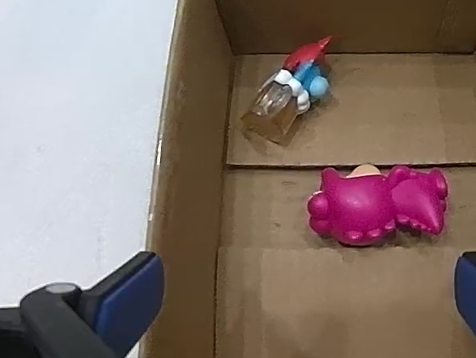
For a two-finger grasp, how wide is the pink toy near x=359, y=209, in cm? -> 3.4 cm or so.
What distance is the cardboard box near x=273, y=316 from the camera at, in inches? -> Depth: 10.1 in.
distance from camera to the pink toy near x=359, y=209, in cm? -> 25.0 cm from the camera.
